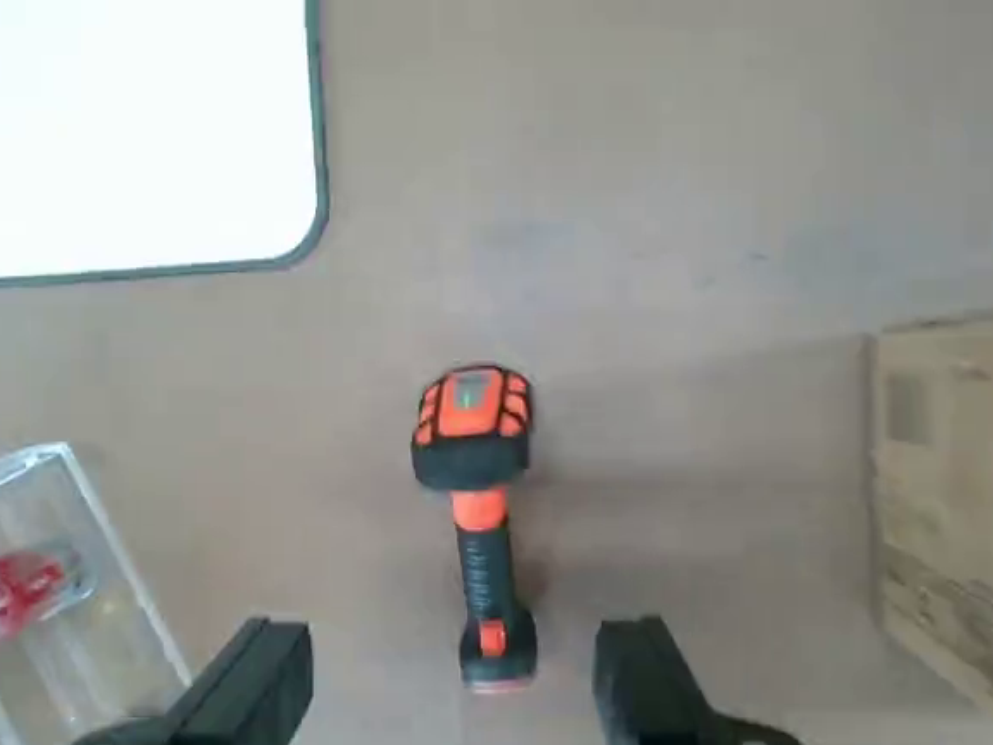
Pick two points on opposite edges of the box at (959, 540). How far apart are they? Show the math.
Physical span: about 19.6 cm
Opposite edges: (959, 319), (959, 688)
Apparent span = 688 - 319 = 369 px
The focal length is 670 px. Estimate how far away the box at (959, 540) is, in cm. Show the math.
Depth = focal length * physical span / apparent span = 670 * 19.6 / 369 = 35.6 cm
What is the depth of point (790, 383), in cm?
44.2
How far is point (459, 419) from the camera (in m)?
0.388
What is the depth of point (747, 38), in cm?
42.5
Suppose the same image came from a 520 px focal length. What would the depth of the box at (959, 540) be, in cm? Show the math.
Depth = focal length * physical span / apparent span = 520 * 19.6 / 369 = 27.6 cm
